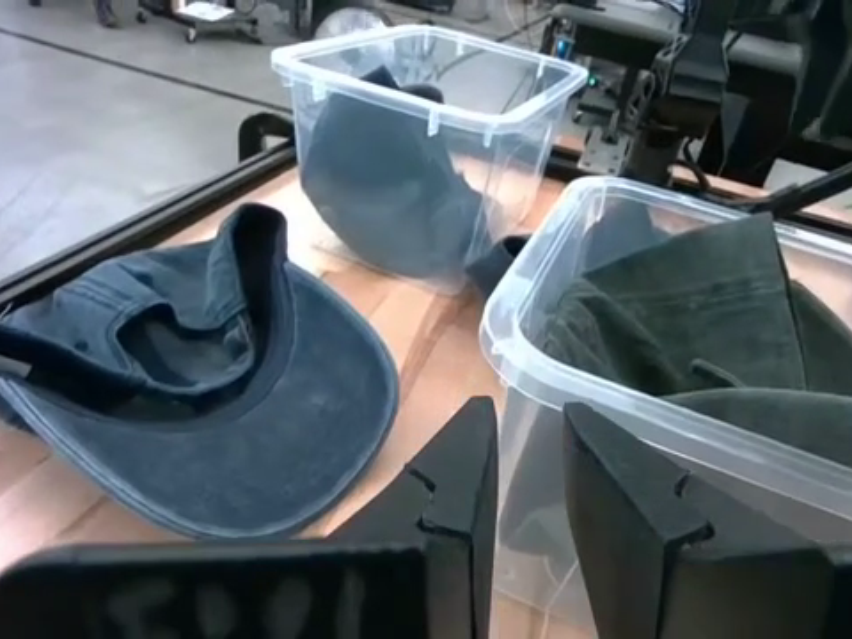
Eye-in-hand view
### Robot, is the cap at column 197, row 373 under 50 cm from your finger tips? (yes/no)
Yes

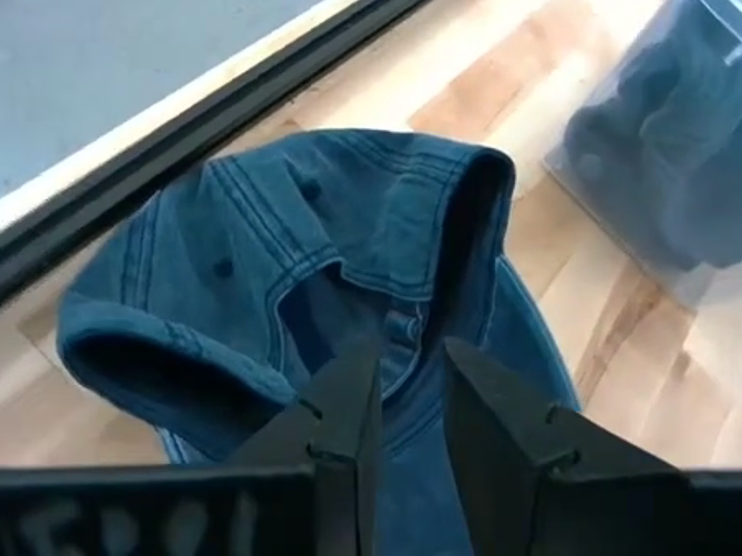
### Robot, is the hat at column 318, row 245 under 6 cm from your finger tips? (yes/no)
No

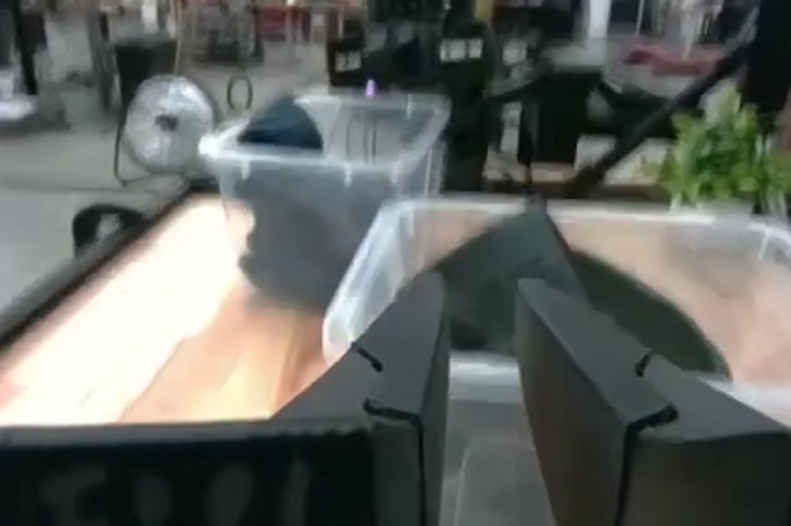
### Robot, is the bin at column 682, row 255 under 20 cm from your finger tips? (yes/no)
No

